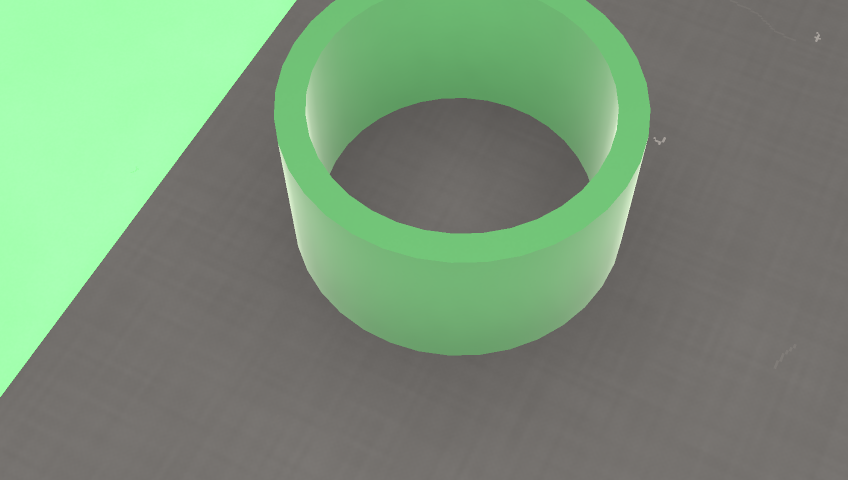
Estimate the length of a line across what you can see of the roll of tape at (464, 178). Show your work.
Actual size: about 8.3 cm
Endpoints: (285, 178), (637, 178)
Apparent size = 637 - 285 = 352 px
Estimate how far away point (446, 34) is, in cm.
32.4
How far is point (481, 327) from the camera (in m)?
0.292
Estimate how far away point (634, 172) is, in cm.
27.7
